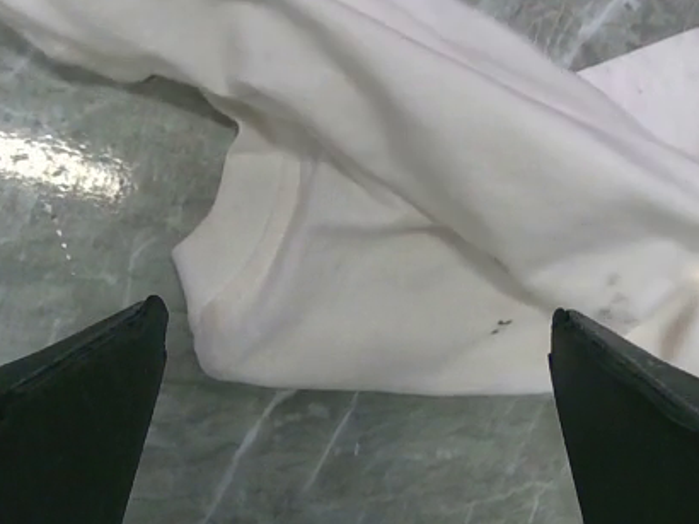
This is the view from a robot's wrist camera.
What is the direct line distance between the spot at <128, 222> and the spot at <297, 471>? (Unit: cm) 11.1
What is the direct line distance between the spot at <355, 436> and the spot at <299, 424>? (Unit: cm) 2.4
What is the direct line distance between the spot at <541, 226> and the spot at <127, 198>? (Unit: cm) 14.3
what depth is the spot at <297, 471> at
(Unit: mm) 257
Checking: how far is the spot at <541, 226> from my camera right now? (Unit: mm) 224
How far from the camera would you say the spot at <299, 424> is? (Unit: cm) 25.7
